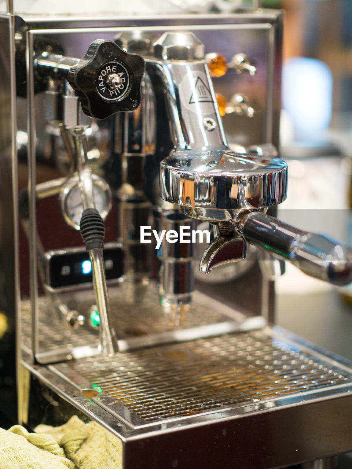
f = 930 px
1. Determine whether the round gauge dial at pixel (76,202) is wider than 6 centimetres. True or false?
false
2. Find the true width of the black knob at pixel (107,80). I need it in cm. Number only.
5.4
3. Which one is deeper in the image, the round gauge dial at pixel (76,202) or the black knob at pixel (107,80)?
round gauge dial
